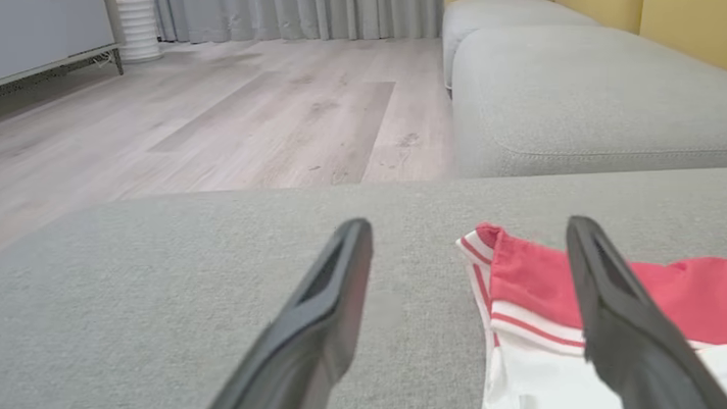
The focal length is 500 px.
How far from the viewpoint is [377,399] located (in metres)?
0.233

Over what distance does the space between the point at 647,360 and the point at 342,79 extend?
252.2 cm

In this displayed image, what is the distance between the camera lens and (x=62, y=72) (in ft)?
9.703

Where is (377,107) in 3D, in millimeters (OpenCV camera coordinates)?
(59, -393, 2032)

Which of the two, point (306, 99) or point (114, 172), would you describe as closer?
point (114, 172)

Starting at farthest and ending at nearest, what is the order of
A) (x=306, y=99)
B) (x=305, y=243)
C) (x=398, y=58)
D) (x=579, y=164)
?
1. (x=398, y=58)
2. (x=306, y=99)
3. (x=579, y=164)
4. (x=305, y=243)

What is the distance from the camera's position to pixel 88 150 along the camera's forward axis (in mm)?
1802

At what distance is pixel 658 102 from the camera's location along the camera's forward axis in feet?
2.156

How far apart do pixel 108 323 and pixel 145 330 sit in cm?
2.8

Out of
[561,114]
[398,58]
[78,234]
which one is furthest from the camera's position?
[398,58]

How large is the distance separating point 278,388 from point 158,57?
354.9 centimetres

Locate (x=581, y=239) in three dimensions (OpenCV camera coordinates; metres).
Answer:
(0.041, 0.007, 0.089)

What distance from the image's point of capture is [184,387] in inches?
10.24

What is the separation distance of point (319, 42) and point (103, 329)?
3505 mm

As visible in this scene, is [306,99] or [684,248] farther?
[306,99]

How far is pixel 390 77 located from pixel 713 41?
5.410 ft

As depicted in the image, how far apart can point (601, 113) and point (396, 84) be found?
1784 mm

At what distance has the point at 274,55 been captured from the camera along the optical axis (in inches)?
124.07

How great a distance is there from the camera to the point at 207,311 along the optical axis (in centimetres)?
31.2

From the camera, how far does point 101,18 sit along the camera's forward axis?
2.703 meters

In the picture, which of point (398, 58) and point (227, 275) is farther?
point (398, 58)

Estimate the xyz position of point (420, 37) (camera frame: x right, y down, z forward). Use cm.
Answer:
(40.8, -121.7, 357.2)

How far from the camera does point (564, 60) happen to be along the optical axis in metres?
0.924
